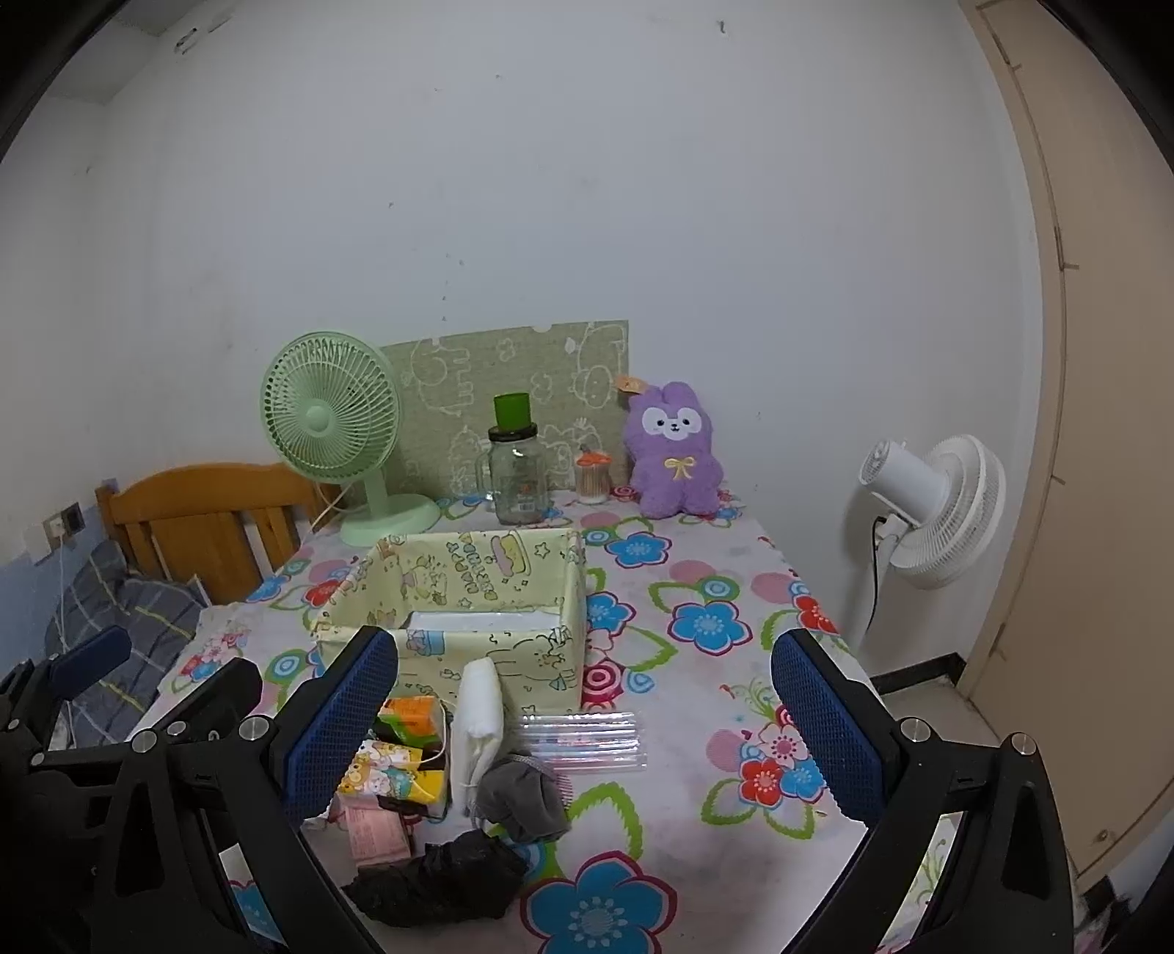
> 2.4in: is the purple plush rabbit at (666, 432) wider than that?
yes
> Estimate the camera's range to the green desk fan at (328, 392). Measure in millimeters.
495
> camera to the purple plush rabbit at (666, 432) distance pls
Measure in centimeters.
64
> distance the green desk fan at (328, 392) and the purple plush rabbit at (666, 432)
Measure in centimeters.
47
